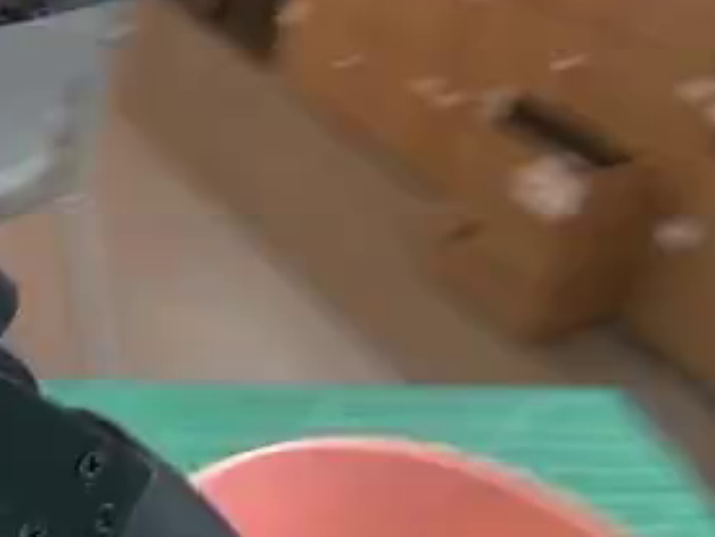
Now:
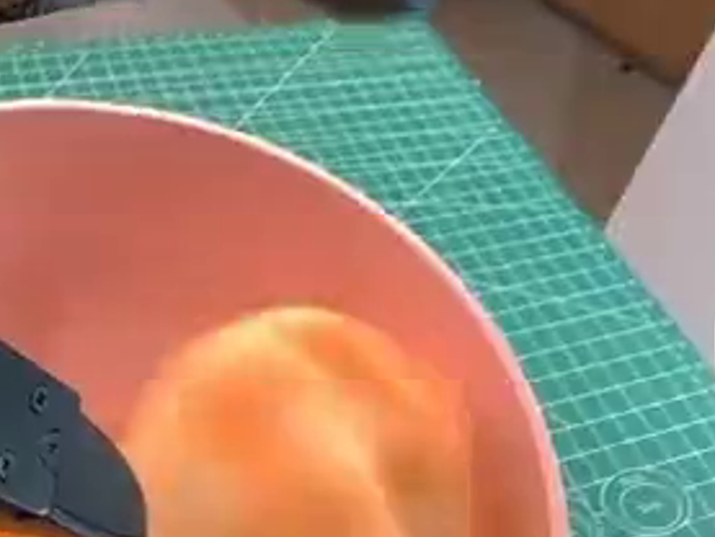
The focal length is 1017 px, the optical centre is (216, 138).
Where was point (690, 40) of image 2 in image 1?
out of view
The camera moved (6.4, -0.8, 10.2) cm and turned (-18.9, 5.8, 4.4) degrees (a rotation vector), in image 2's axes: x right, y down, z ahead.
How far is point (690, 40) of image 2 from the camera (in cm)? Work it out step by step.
Same point in image 1: out of view, so can't triangulate
Estimated depth ~ 164.1 cm
